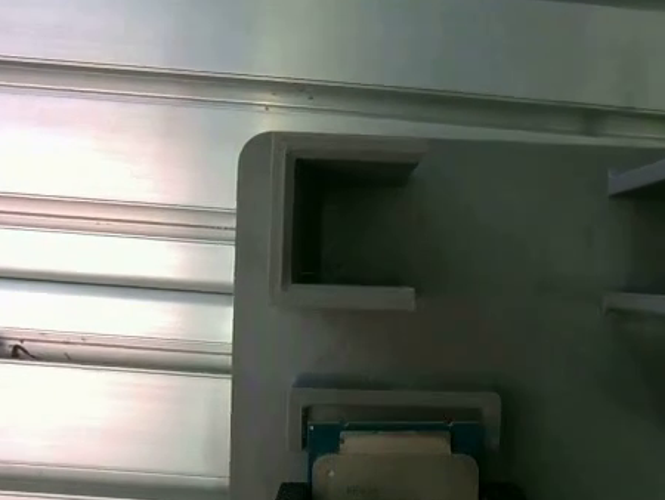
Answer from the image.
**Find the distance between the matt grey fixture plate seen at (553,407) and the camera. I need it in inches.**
Depth: 6.6 in.

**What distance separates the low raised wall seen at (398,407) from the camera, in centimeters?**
The depth is 15.6 cm.

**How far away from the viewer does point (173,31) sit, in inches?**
That's 7.0 in.

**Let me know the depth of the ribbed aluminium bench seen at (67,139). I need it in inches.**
7.0 in from the camera.

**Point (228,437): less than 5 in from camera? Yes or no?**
no

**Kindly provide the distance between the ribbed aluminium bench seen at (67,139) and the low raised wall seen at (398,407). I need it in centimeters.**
It comes to 12.4 cm.

